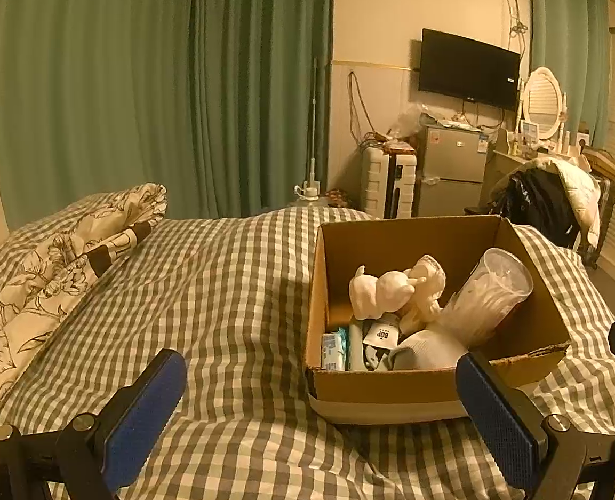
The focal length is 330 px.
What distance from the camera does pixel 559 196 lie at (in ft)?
3.066

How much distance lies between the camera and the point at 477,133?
5.291ft

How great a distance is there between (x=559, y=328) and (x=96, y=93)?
144.4 centimetres

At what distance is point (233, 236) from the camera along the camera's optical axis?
441 millimetres

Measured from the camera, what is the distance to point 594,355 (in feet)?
0.811

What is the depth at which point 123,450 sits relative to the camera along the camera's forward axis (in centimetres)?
6.2

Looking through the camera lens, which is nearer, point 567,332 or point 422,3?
point 567,332

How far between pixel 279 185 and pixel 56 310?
6.436 feet

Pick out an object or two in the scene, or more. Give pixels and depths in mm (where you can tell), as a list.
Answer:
- open cardboard box (386, 393): 214 mm
- floral pillow (29, 289)
- white plush toy (383, 295): 305 mm
- small fridge (449, 176): 1706 mm

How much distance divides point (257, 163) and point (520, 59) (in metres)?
1.999

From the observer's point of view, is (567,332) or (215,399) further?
(215,399)

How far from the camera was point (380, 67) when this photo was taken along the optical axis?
71.18 inches

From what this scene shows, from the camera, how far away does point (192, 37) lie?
1.727m

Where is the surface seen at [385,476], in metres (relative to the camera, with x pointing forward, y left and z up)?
(0.227, -0.065, -0.194)

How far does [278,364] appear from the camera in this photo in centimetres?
29.4

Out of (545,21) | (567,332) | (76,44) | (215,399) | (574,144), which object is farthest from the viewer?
(574,144)

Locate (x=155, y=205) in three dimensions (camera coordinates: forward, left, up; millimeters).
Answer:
(517, 260, 77)

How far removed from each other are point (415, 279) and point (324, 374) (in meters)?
0.144
